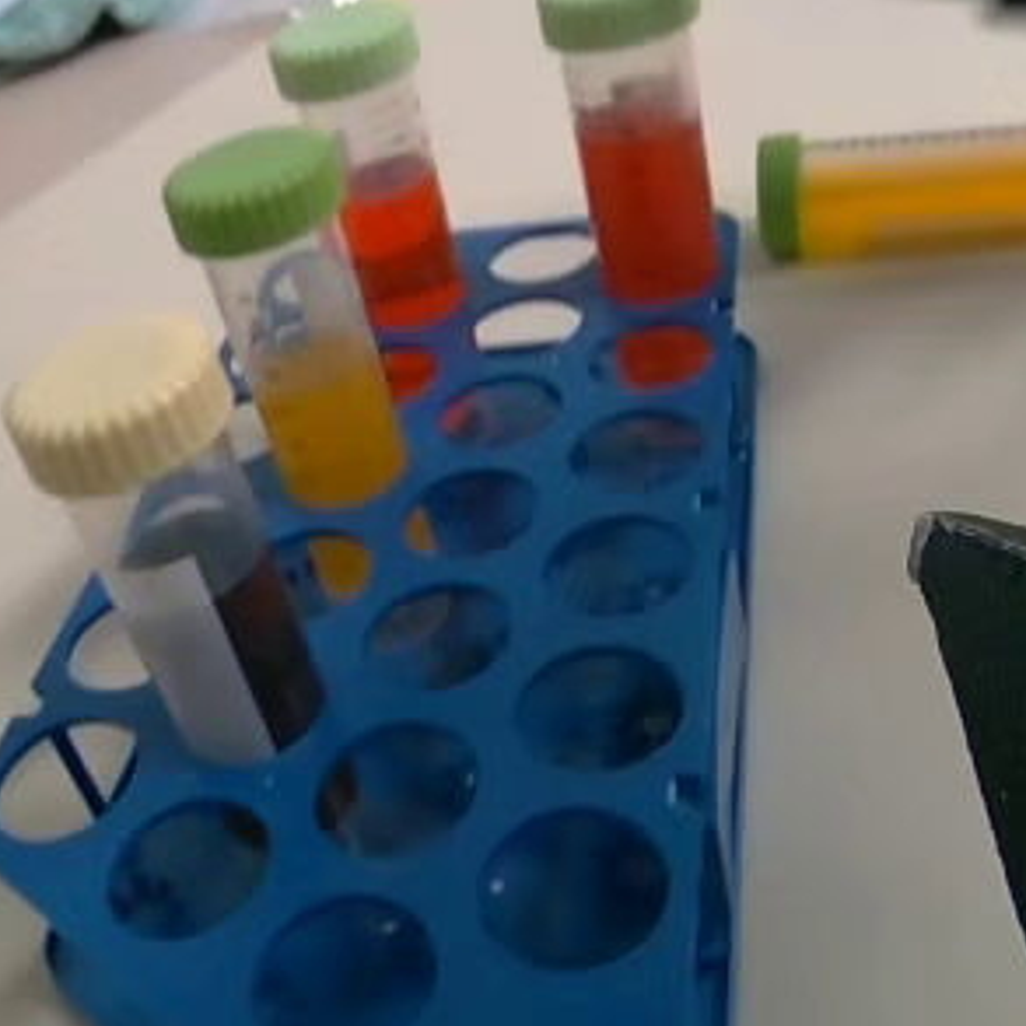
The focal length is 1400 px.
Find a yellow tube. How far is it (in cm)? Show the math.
Position in the image: (985, 183)
Edges: (980, 130), (986, 246)
Apparent size = √((986 - 980)² + (246 - 130)²) = 116 px
Physical size ≈ 3.3 cm
Depth = focal length · physical size / apparent size = 1400 · 3.3 / 116 = 39.8 cm
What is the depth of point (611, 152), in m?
0.308
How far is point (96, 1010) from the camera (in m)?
0.252
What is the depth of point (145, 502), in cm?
20.5
